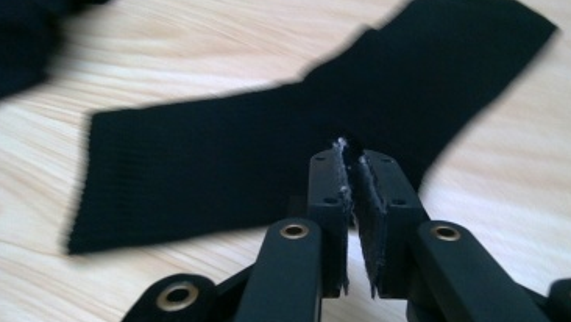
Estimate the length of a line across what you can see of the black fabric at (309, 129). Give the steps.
Actual size ≈ 24.7 cm
Opposite edges: (77, 214), (541, 46)
Size in the image = √((541 - 77)² + (214 - 46)²) = 493 px
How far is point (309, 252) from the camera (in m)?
0.063
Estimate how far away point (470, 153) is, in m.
0.153
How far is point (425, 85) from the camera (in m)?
0.173
